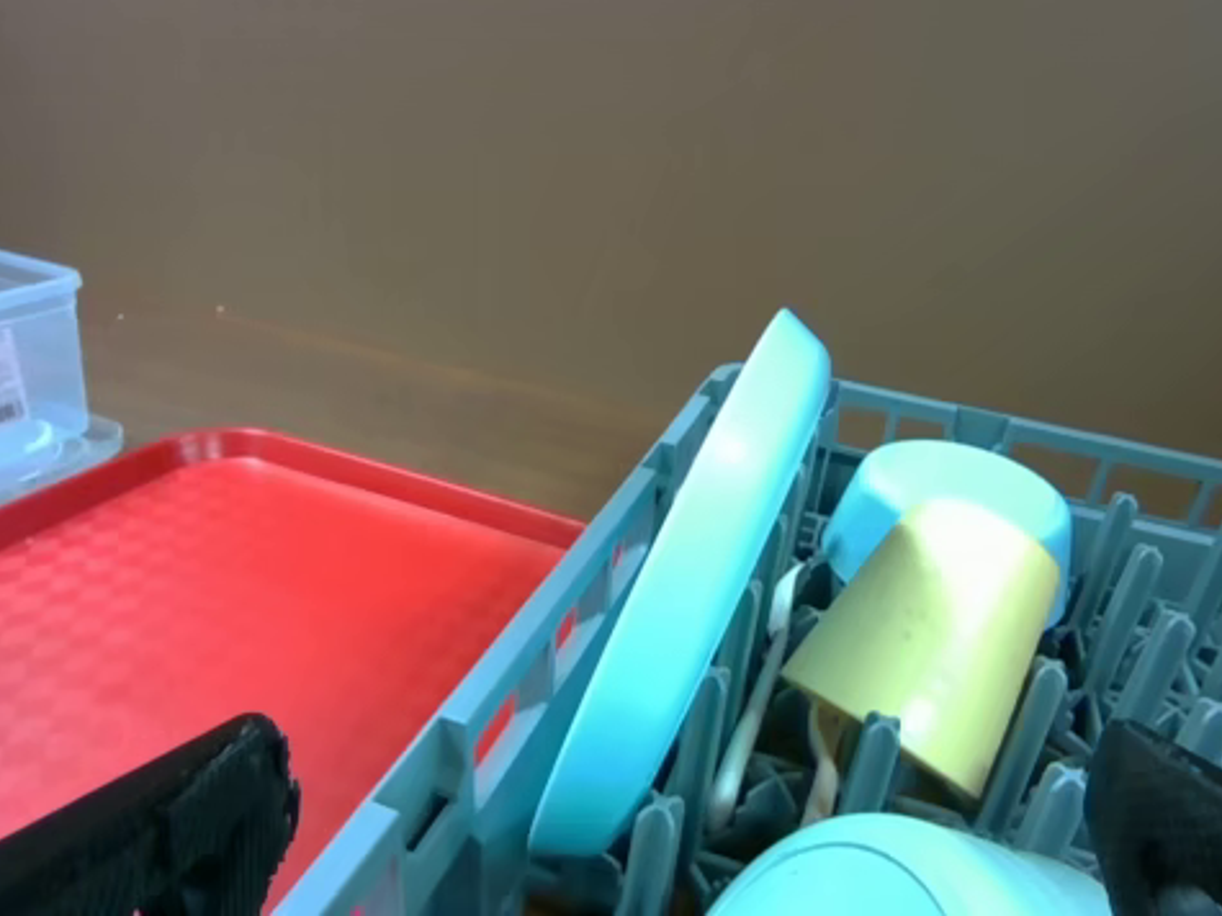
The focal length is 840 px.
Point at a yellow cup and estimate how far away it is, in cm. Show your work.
Pixel: (914, 654)
Opposite edges: (857, 576), (1023, 679)
Size in the image = √((1023 − 857)² + (679 − 576)²) = 195 px
Physical size ≈ 6.2 cm
Distance from the camera = focal length × physical size / size in the image = 840 × 6.2 / 195 = 26.7 cm
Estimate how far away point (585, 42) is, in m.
0.57
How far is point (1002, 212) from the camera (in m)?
0.54
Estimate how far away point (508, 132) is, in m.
0.61
